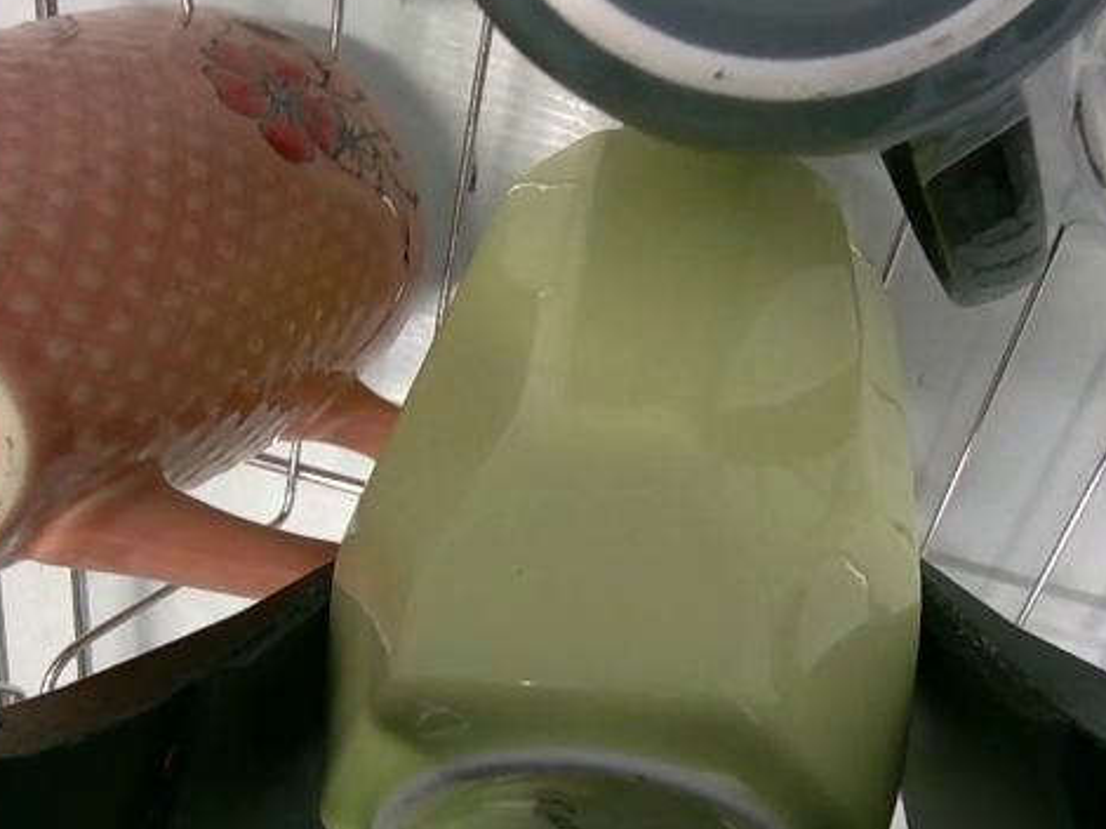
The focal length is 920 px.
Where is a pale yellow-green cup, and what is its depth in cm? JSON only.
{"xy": [634, 524], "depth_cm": 9.1}
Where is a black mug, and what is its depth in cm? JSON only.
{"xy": [775, 5], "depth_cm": 9.0}
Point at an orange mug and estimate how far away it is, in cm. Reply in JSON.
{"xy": [142, 243], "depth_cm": 11.3}
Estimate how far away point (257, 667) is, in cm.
9.5
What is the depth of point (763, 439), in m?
0.098
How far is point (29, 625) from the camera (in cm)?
28.6
